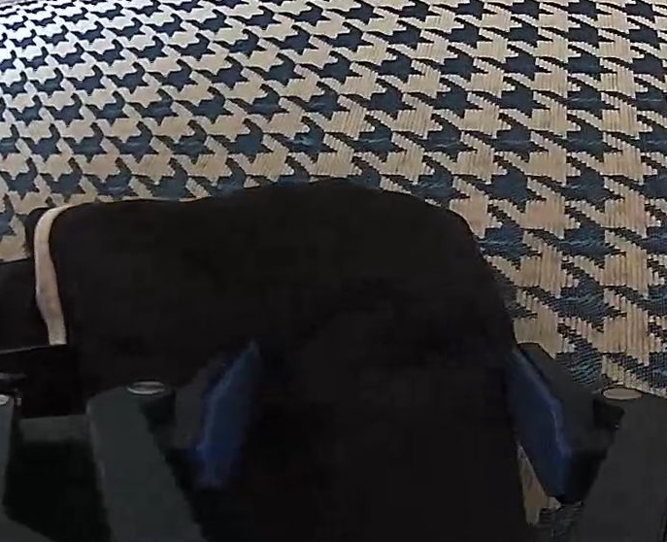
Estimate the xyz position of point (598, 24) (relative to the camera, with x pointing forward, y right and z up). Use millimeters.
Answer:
(275, 110, 101)

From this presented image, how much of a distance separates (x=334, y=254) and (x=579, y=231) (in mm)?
92

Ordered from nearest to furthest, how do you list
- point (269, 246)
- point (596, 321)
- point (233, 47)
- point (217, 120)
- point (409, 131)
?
1. point (269, 246)
2. point (596, 321)
3. point (409, 131)
4. point (217, 120)
5. point (233, 47)

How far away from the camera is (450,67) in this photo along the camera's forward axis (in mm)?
274

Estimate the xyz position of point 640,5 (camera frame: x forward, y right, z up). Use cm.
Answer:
(27.9, 13.3, 11.3)

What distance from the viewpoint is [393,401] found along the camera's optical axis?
13.8 centimetres

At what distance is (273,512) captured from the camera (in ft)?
0.441

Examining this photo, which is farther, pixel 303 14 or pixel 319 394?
pixel 303 14

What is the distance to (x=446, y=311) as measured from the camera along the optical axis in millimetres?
146

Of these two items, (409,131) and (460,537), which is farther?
(409,131)

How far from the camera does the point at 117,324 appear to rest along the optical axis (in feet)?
0.524

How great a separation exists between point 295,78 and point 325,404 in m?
0.183

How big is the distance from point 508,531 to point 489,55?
0.201 metres

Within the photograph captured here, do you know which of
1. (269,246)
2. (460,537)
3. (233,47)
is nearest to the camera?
(460,537)

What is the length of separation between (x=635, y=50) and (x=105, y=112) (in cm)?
22.6

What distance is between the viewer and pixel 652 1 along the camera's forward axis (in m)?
0.280

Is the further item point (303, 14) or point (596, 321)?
point (303, 14)

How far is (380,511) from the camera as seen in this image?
13.1 centimetres

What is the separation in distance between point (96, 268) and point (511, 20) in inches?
8.15

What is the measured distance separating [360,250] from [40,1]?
0.373 meters

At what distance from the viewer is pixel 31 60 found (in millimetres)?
357

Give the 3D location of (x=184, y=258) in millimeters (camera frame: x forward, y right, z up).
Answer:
(163, -34, 2)

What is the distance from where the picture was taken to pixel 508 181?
0.751ft
